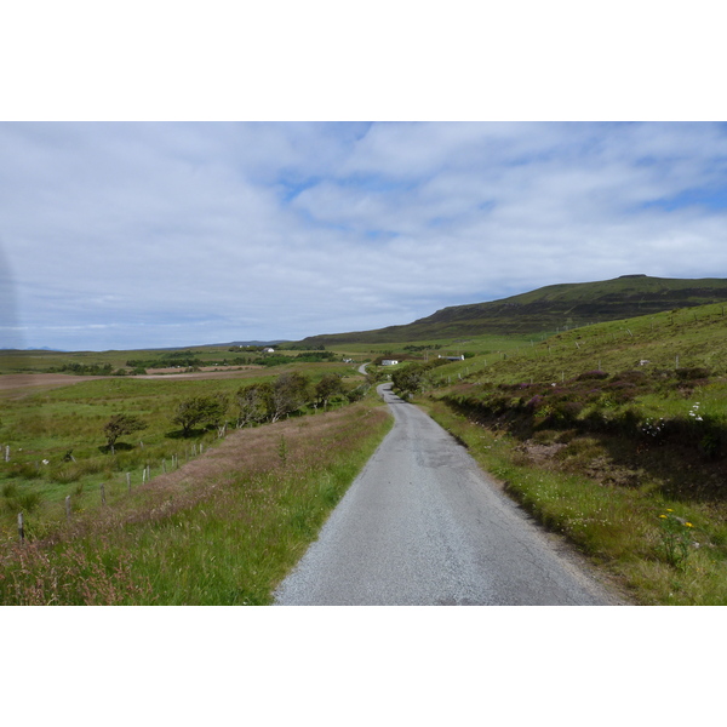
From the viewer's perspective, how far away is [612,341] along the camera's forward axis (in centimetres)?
5828

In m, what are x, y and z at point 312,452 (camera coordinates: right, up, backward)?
(-2.36, -4.07, -16.78)

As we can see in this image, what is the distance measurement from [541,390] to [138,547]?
24678mm

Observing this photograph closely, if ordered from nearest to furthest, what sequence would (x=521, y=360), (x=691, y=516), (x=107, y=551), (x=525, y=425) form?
1. (x=107, y=551)
2. (x=691, y=516)
3. (x=525, y=425)
4. (x=521, y=360)

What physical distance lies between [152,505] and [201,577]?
634 cm

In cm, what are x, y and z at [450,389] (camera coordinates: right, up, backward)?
(1454, -437, -6156)

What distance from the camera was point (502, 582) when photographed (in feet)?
19.8

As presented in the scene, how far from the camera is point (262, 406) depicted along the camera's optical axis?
5881 cm

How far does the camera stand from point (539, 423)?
1892cm

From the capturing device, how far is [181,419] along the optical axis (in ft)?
151

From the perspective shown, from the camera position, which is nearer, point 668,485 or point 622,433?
point 668,485

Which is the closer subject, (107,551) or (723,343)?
(107,551)

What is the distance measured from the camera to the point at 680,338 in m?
42.7

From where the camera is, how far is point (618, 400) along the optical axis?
1528 centimetres

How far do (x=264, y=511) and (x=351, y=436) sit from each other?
1405cm

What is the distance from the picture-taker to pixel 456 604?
539 cm

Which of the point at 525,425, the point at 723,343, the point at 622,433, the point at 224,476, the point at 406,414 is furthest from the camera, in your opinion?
the point at 406,414

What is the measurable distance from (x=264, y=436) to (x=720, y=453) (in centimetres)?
2891

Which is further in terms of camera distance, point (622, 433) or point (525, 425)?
point (525, 425)

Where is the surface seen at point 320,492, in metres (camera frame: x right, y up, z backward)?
(-1.25, -3.75, -10.65)

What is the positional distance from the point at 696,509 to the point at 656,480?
186cm

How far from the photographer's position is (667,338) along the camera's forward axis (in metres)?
46.6

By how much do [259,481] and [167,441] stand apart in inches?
1394
